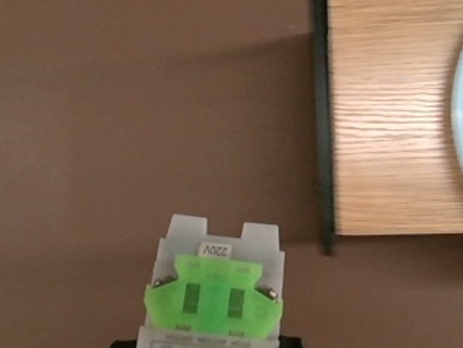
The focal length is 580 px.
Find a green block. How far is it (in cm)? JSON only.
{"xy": [214, 296], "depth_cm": 15.2}
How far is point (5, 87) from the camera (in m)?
0.529
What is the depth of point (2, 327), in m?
0.523
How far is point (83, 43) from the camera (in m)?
0.520
